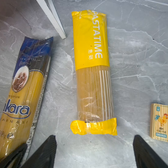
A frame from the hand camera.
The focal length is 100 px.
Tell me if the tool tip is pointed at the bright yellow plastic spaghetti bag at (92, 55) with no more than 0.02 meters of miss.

no

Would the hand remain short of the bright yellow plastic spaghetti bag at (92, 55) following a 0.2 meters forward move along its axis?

no

